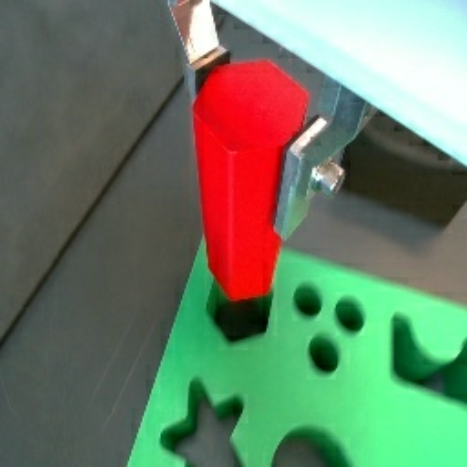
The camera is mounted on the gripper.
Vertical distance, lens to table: 9.8in.
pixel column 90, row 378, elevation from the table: 0.0in.
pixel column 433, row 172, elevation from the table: 2.0in.
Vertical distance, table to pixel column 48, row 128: 2.5in.
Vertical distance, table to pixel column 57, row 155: 1.8in.
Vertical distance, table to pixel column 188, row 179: 0.0in.
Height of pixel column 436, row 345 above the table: 1.9in.
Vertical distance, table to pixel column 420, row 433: 1.9in.
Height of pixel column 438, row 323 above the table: 1.9in.
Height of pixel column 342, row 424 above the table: 1.9in.
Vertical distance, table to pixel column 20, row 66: 4.0in.
